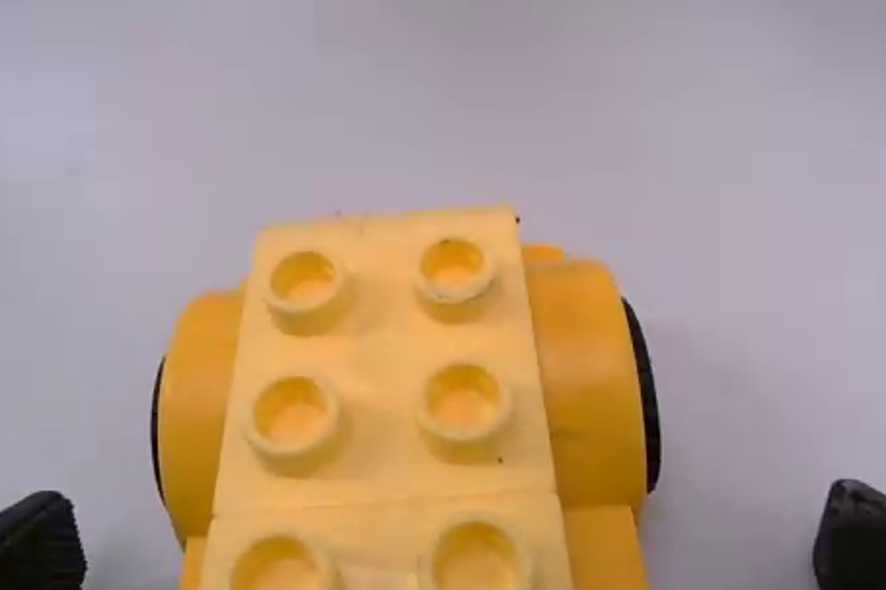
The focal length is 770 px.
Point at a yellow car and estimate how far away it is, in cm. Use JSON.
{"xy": [382, 446], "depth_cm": 7.0}
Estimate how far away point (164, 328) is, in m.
0.133
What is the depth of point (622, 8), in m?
0.187
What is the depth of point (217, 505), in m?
0.067
